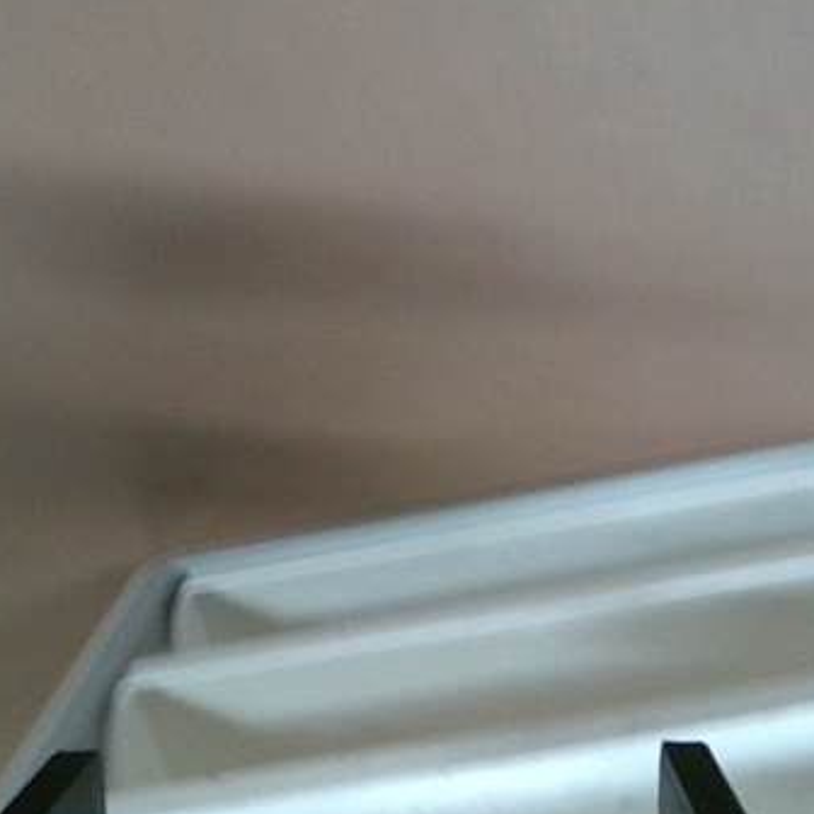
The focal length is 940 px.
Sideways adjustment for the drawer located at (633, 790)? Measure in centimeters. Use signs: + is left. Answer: -5.3
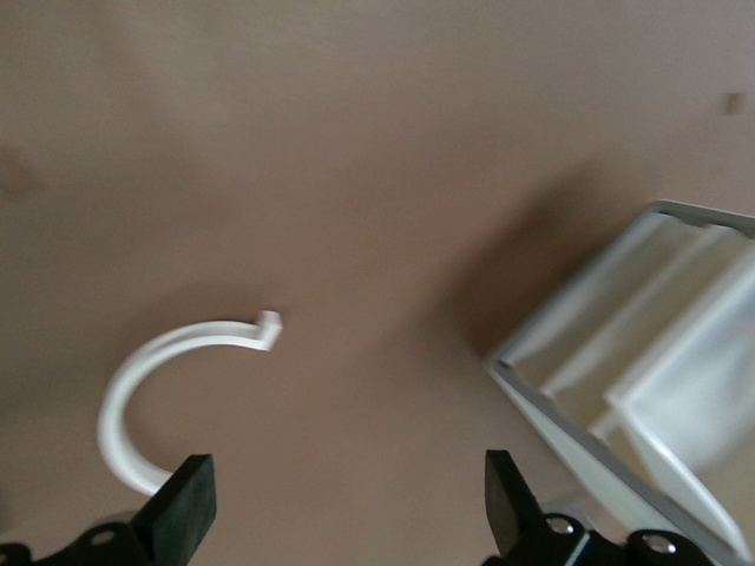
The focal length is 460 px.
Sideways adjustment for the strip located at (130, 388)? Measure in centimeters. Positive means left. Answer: 18.3
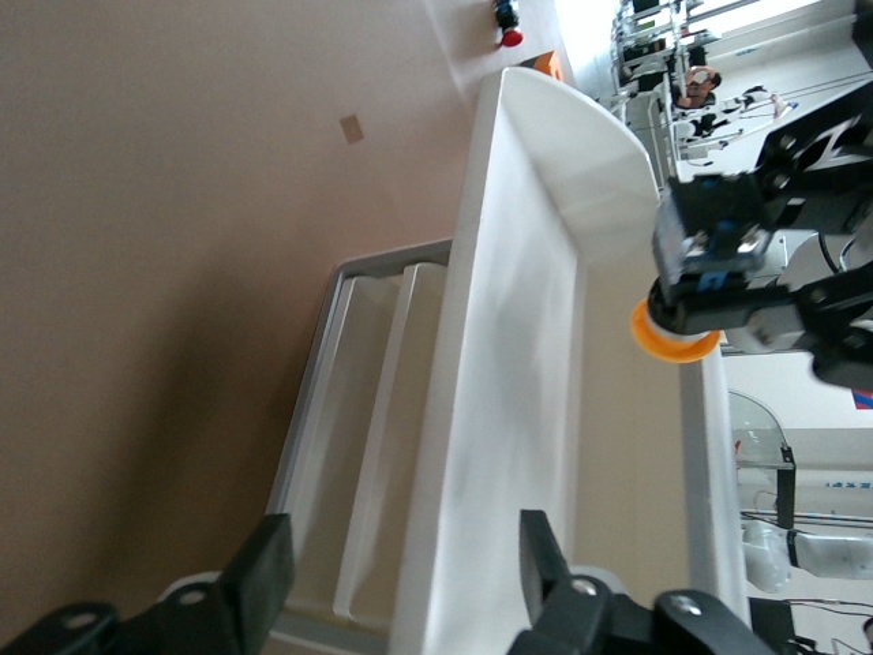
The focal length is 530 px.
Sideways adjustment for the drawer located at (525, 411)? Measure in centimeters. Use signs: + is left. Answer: -5.1
